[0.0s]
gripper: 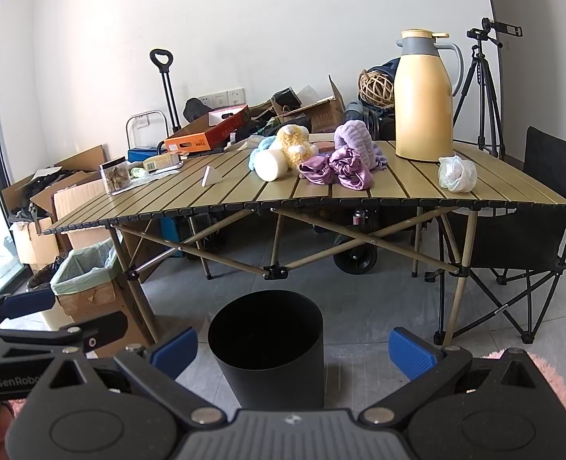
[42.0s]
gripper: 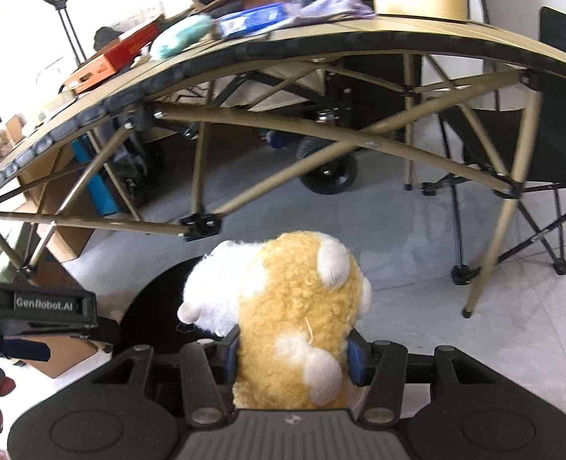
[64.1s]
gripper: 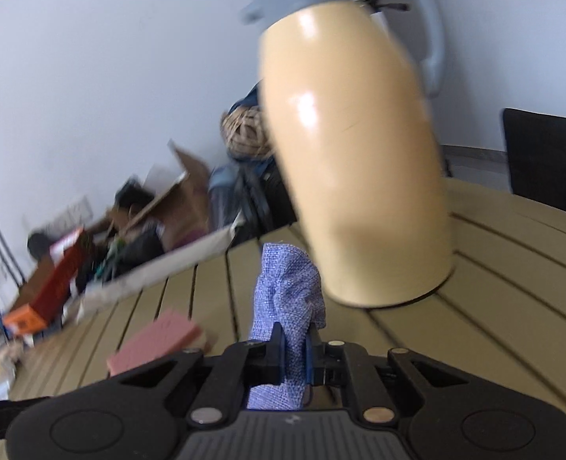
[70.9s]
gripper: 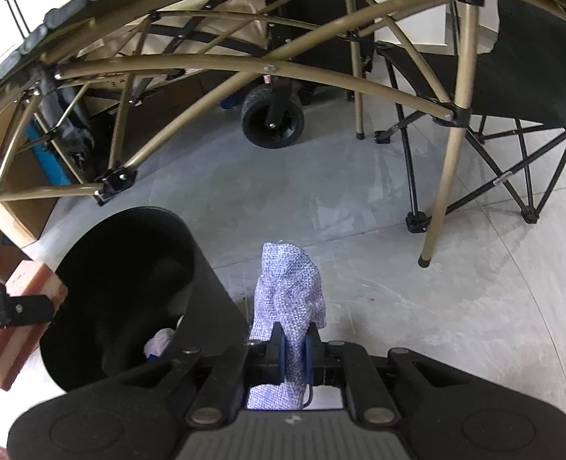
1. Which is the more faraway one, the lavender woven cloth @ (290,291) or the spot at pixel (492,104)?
spot at pixel (492,104)
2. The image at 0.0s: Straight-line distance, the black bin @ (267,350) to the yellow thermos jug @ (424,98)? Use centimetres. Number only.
67.4
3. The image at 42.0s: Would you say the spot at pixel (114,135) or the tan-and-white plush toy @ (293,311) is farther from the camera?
spot at pixel (114,135)
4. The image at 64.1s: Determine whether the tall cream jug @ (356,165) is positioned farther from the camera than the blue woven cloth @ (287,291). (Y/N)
Y
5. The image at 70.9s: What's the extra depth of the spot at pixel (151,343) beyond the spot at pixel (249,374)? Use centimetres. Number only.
32.6
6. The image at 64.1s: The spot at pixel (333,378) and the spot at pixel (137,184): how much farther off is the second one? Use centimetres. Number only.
73.4
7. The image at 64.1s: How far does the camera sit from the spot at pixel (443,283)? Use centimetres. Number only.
23.0
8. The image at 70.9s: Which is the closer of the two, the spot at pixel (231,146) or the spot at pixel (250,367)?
spot at pixel (250,367)
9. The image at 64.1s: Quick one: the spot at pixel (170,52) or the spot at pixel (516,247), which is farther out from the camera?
spot at pixel (170,52)
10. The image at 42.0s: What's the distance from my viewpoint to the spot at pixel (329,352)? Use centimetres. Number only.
10.2
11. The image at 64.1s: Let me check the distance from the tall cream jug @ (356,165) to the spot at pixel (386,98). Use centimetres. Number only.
5.3
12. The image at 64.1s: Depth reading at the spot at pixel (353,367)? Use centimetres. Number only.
7.5
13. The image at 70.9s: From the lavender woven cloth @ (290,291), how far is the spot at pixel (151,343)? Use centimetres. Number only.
37.1
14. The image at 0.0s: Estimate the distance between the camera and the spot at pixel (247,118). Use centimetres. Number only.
121.6
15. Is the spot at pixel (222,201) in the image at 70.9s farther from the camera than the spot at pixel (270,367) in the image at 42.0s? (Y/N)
Y
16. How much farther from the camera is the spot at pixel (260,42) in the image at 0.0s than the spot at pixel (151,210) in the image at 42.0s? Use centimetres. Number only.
27.4
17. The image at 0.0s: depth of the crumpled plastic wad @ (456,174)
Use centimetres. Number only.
38.4
